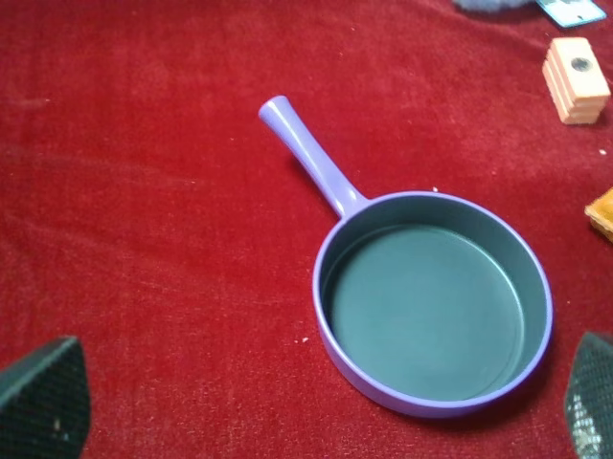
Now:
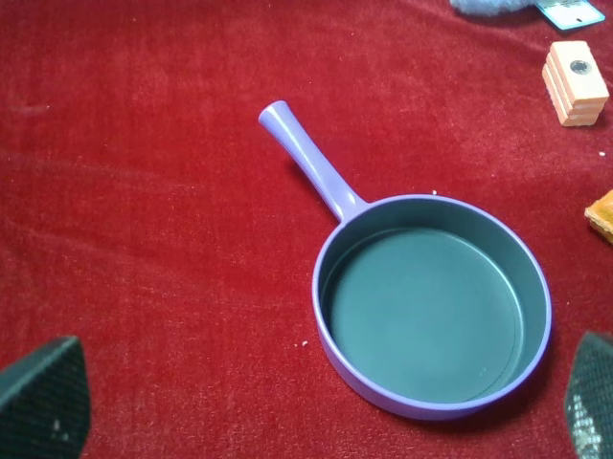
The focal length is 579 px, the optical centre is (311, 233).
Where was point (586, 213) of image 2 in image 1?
[587, 212]
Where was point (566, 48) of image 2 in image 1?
[567, 45]
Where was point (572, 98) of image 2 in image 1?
[573, 96]
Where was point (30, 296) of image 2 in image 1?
[29, 291]
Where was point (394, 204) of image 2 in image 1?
[394, 201]
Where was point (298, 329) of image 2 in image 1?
[298, 325]
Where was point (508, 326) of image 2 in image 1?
[508, 324]
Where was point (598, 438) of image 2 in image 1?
on the gripper
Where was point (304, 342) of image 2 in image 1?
[304, 339]
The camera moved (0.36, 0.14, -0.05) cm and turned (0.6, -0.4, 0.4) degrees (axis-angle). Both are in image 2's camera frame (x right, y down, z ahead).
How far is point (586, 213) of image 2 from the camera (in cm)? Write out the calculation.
Match in image 1: (587, 212)
Lens distortion: small
With the camera's turn undone = (587, 212) rotated by (-0.6, 0.4, -0.4) degrees = (592, 216)
Shift in x = 592 - 586 = 6 px, too small to triangulate
Depth ~ 41.2 cm
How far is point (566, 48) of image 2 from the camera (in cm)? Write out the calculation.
Match in image 1: (567, 45)
Lens distortion: small
With the camera's turn undone = (567, 45) rotated by (-0.6, 0.4, -0.4) degrees = (570, 49)
Shift in x = 570 - 566 = 4 px, too small to triangulate
Depth ~ 47.8 cm
